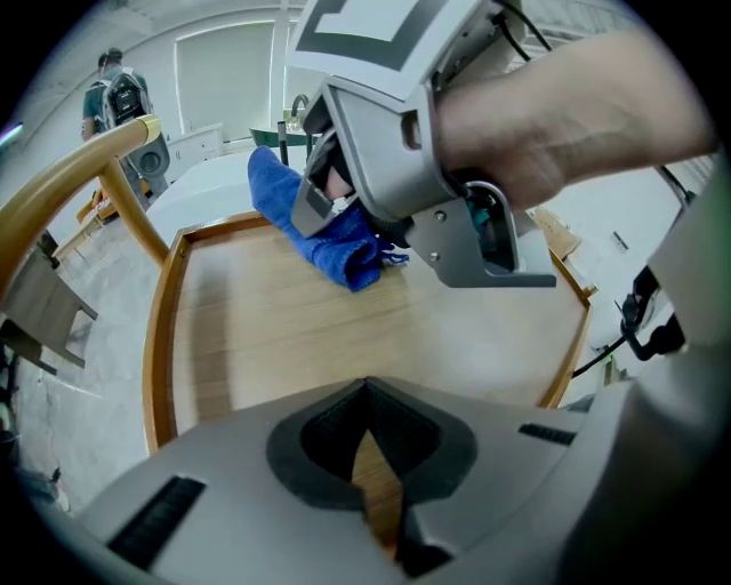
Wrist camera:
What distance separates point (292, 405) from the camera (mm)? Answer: 85 millimetres
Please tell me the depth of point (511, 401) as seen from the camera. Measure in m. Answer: 0.110 metres
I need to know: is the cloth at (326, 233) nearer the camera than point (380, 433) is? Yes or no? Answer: no
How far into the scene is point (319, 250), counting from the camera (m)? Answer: 0.135 metres
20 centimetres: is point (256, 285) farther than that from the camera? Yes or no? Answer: no
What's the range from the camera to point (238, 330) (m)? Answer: 0.108 metres
